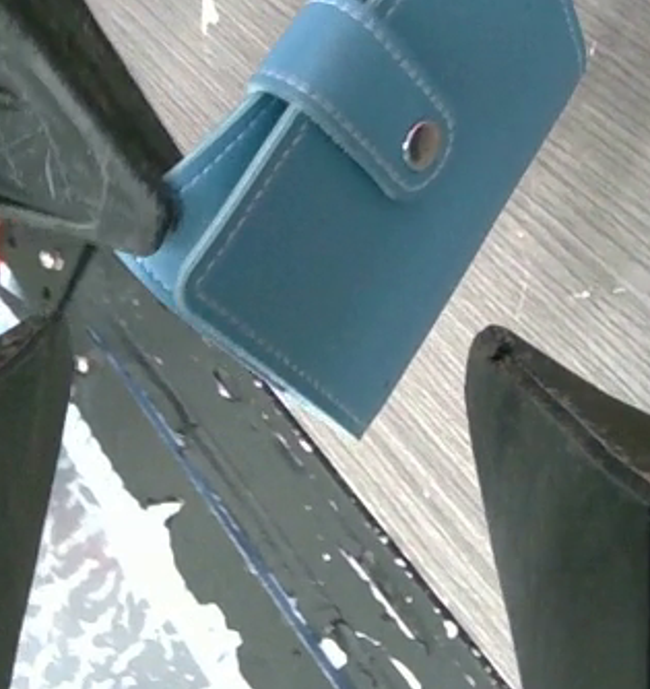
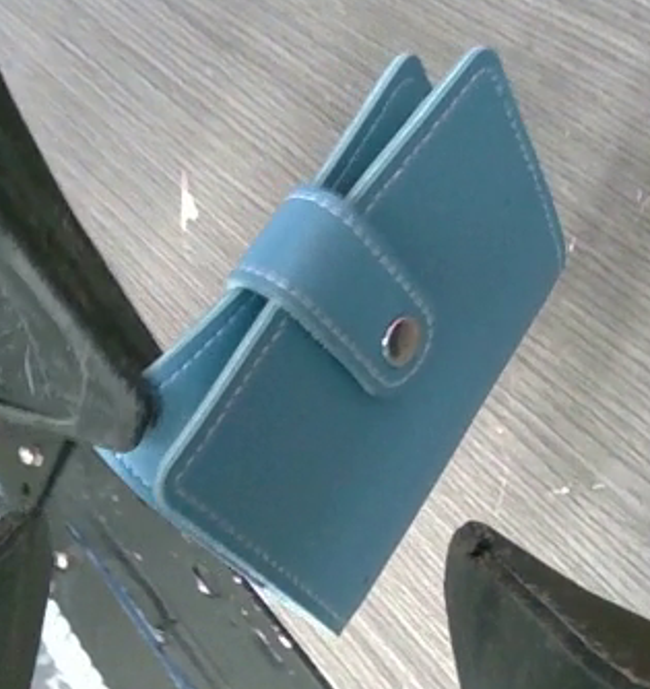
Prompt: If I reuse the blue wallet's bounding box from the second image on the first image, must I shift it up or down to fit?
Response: up

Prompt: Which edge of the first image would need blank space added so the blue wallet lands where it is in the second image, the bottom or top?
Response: top

